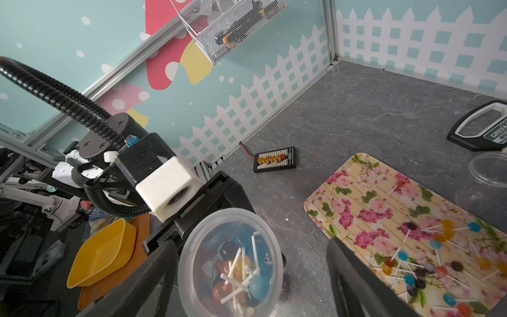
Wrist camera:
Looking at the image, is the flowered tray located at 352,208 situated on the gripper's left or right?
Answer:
right
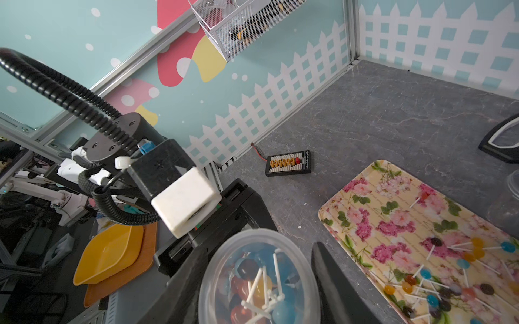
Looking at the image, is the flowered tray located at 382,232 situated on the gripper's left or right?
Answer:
right
